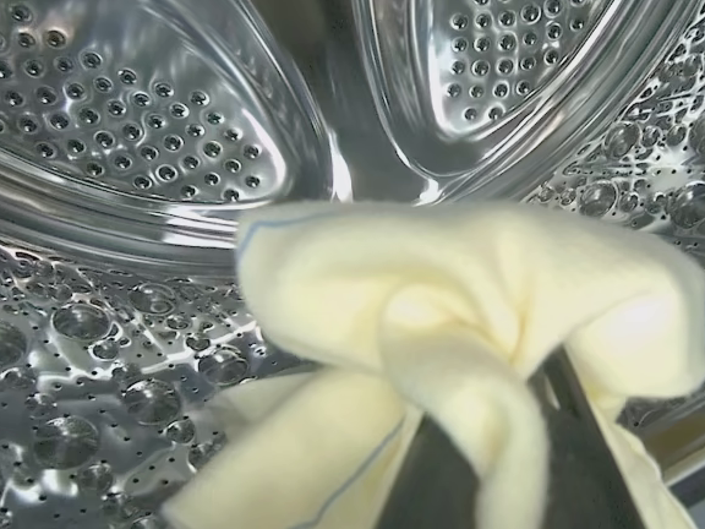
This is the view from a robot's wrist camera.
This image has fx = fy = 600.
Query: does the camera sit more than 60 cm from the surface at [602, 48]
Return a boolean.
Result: false
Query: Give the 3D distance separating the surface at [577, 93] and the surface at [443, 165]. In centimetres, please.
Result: 9 cm
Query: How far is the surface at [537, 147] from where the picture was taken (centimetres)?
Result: 36 cm
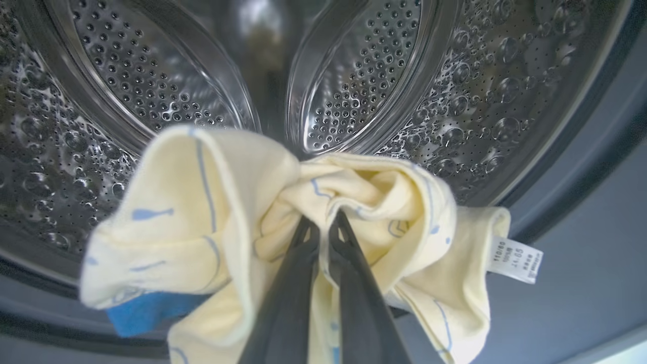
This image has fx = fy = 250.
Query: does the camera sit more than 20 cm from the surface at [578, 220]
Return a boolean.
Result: false
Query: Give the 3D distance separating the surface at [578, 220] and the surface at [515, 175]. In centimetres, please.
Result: 4 cm
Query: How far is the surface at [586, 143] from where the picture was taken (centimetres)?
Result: 12 cm
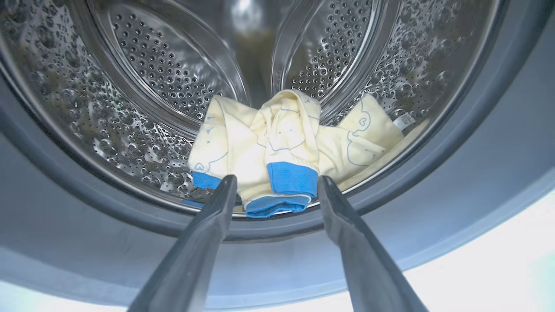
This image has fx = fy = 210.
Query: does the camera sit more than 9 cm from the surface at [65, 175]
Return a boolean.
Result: true
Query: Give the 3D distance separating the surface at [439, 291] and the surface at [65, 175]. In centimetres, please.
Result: 34 cm
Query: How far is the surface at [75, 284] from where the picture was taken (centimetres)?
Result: 11 cm
